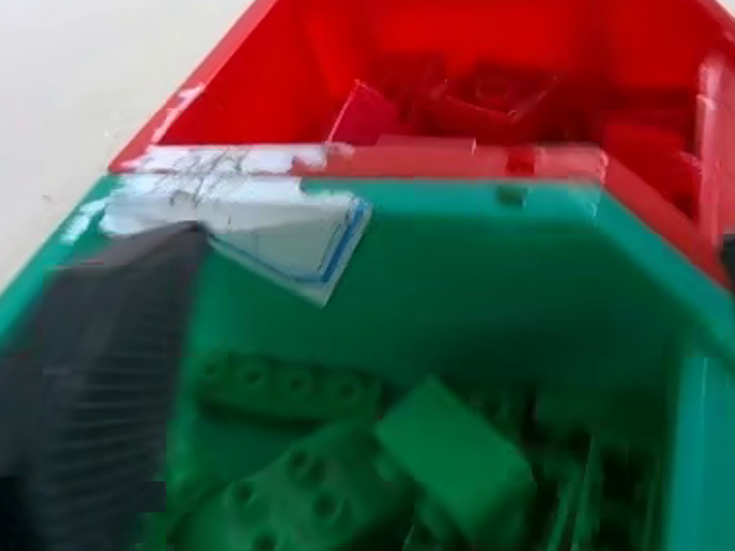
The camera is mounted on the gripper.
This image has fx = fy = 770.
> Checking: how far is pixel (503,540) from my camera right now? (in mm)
I'd say 170 mm.
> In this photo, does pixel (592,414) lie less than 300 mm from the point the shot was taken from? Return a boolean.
True
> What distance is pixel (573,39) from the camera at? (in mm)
It's roughly 251 mm from the lens.
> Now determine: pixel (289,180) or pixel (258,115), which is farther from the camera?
Pixel (258,115) sits farther back.
